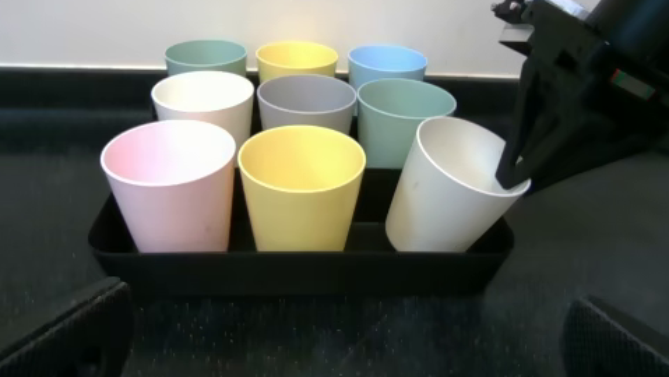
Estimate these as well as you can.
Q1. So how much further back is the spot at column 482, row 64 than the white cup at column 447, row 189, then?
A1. 244 mm

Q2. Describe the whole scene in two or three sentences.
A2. Nine cups in pink, yellow, white, grey, green and blue are arranged in three rows of three, with a black tray under them on a dark surface. A black gripper reaches in from the right and touches the rim of the white cup at the front right, which leans to the right. A pale wall is behind them.

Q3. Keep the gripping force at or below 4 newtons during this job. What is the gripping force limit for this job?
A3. 4 newtons

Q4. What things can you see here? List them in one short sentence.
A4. There are nine pastel cups, a black tray, a dark surface, a pale wall and black gripper parts.

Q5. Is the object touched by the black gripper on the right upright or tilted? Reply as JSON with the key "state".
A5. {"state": "tilted"}

